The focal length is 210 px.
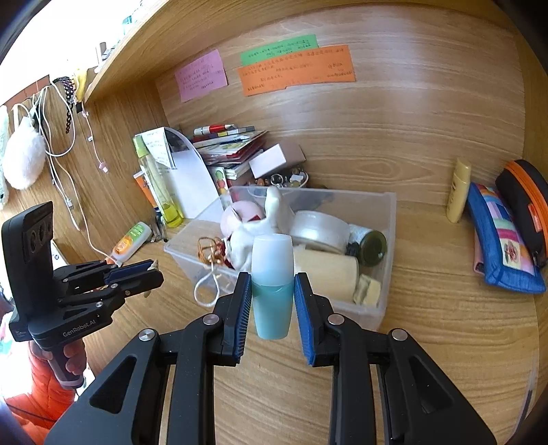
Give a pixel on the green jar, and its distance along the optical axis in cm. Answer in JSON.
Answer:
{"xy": [372, 248], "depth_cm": 20.8}

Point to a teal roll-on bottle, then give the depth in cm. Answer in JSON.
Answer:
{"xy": [273, 291], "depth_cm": 11.3}

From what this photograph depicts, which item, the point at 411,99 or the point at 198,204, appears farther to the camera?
the point at 198,204

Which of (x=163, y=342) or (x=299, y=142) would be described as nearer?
(x=163, y=342)

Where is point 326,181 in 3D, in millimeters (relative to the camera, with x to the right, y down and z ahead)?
(107, -87, 387)

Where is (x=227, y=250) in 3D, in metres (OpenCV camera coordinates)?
(-0.043, 0.023, 0.207)

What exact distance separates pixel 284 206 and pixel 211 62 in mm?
358

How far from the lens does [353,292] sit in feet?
0.56

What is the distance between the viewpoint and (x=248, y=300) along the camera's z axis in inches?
3.93

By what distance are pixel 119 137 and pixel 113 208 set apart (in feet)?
0.56

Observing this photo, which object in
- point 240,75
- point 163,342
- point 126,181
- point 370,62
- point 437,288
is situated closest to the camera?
point 163,342

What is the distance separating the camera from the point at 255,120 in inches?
14.90

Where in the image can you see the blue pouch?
[503,246]

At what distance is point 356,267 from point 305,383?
12.0cm

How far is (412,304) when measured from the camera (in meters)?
0.18

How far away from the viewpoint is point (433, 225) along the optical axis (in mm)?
264

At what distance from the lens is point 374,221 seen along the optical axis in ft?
0.83

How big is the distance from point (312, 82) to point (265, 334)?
1.153ft

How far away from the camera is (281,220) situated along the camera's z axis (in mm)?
211

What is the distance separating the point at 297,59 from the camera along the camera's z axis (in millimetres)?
263
